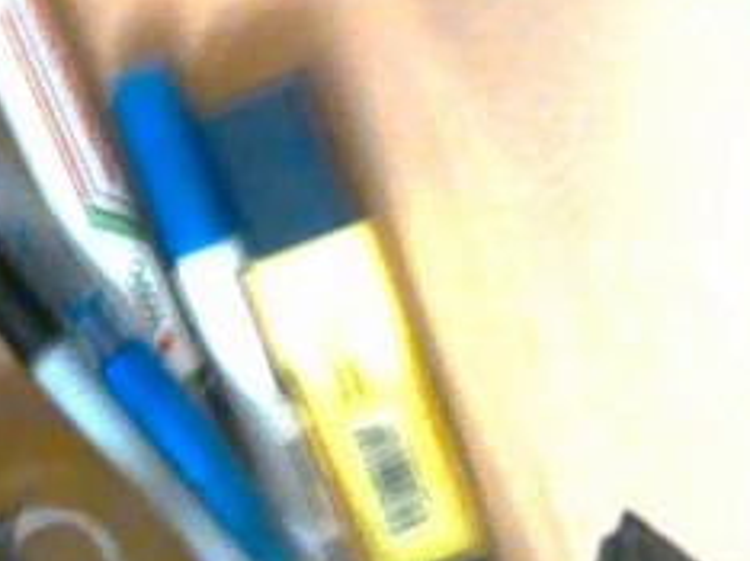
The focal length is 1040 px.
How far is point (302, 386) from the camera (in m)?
0.213
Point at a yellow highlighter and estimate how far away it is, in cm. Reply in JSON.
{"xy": [328, 312], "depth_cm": 21.1}
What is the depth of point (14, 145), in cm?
21.2
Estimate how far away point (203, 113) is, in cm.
21.6
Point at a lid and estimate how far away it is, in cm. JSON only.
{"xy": [264, 133], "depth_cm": 20.8}
